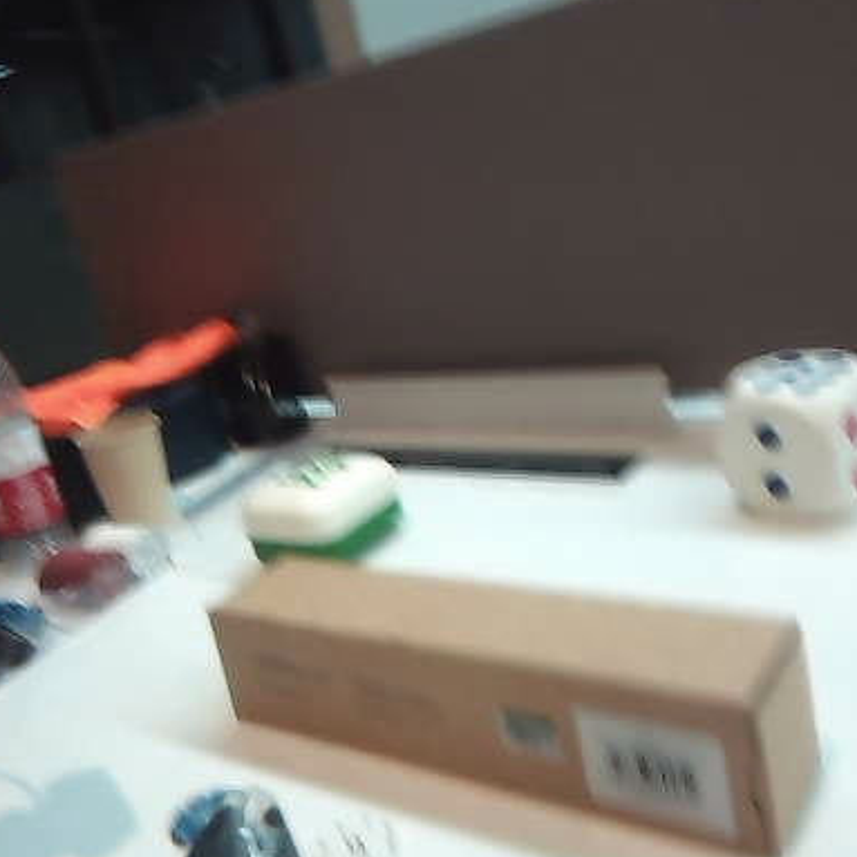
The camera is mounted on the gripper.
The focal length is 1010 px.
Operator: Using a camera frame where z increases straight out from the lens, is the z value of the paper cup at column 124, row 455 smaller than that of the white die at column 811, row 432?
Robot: No
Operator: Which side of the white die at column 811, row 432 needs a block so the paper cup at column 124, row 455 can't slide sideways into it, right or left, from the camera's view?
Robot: Left
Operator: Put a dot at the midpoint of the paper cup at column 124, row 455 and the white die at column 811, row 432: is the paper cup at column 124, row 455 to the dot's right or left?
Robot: Left
